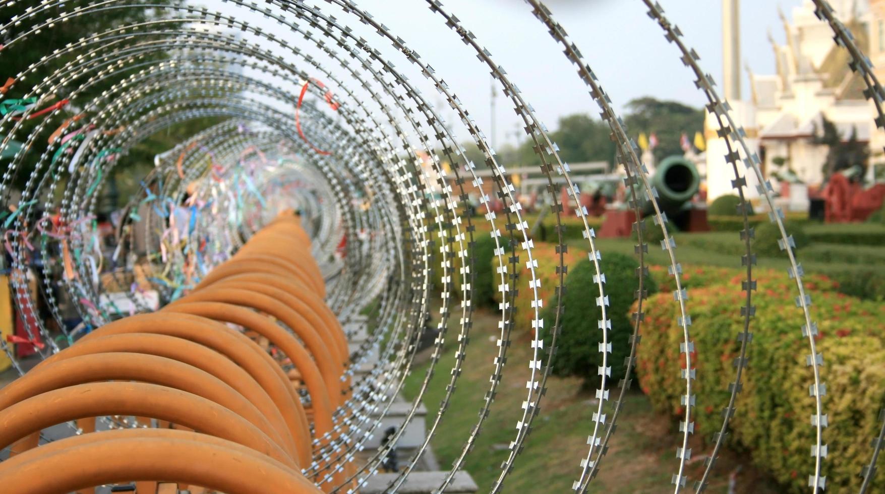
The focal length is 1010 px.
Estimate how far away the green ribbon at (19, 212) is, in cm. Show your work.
Opposite edges: (3, 226), (34, 199)
Physical size: about 28.4 cm
Apparent size = sqrt((34 - 3)^2 + (226 - 199)^2) = 41 px
Depth = focal length * physical size / apparent size = 1010 * 28.4 / 41 = 699.6 cm
